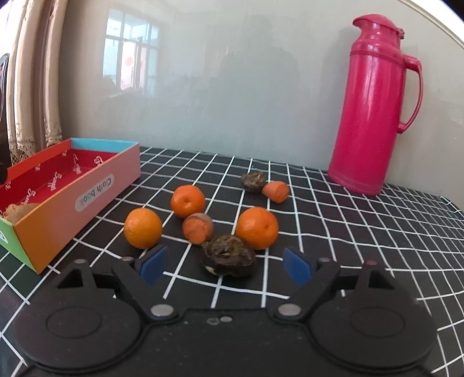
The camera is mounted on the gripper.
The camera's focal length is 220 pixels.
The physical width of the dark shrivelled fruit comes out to 1.8 in.
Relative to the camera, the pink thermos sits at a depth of 12.2 in.
